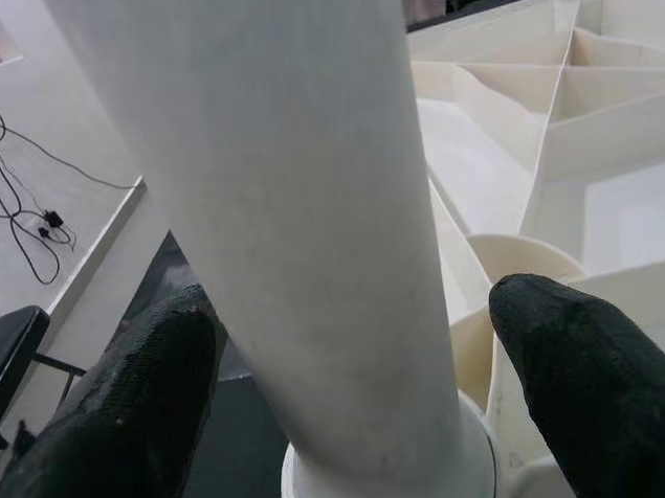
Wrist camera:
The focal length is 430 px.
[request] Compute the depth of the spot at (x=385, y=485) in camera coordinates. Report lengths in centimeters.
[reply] About 8 centimeters.
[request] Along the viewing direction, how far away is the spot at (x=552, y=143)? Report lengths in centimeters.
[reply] About 27 centimeters.
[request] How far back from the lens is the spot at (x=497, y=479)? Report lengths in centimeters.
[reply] About 10 centimeters.
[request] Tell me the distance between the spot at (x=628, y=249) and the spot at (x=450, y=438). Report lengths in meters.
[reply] About 0.19 meters.
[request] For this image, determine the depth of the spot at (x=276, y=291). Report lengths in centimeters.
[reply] About 6 centimeters.
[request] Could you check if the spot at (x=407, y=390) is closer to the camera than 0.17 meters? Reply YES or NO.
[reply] YES.
